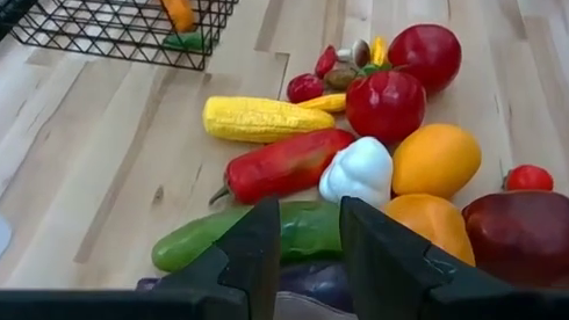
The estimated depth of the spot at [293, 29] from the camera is forty-five centimetres.
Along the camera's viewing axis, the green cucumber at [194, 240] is twenty-seven centimetres out.
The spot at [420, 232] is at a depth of twenty-five centimetres.
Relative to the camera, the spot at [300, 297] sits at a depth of twenty-five centimetres.
